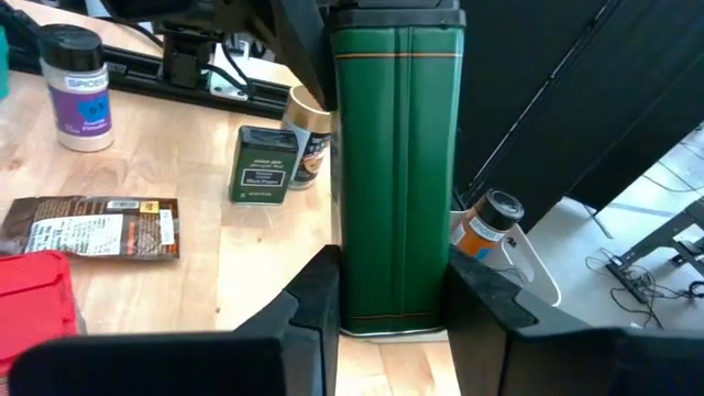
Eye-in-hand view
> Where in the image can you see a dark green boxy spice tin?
(397, 165)
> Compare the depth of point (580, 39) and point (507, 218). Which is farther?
Point (580, 39)
